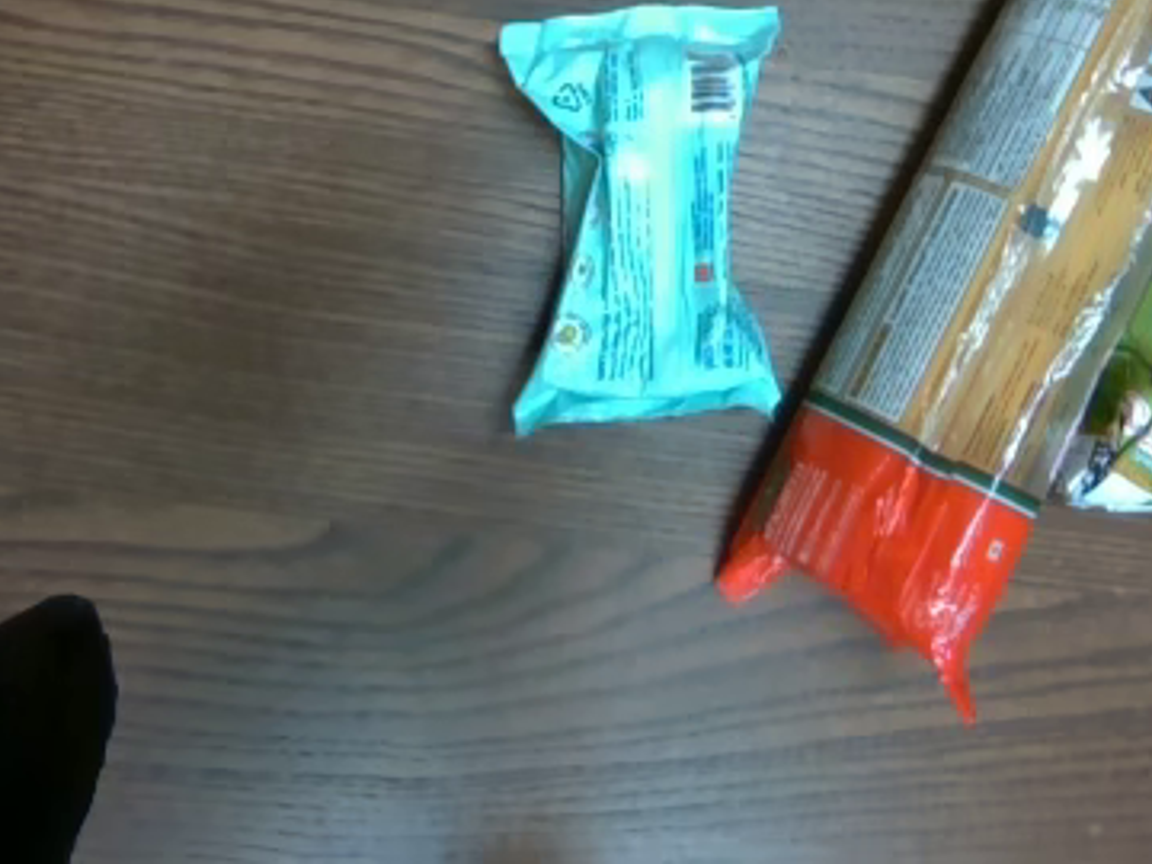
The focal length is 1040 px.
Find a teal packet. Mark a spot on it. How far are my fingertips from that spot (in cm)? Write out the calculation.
Where the fingertips would meet: pixel (629, 659), depth ≈ 9.5 cm
Teal packet: pixel (641, 75), depth ≈ 30.2 cm
Ahead = object depth - fingertip depth = 30.2 - 9.5 = 20.7 cm
Right of the fingertips ≈ 0.1 cm
Down from the fingertips ≈ -9.6 cm
Total distance = √(ahead² + right² + down²) = √(20.7² + 0.1² + (-9.6)²) = 22.8 cm
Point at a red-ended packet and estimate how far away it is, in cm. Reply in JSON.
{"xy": [932, 427], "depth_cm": 29.9}
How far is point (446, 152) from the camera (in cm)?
32.8
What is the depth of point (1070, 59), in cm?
30.9
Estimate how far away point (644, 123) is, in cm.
30.1
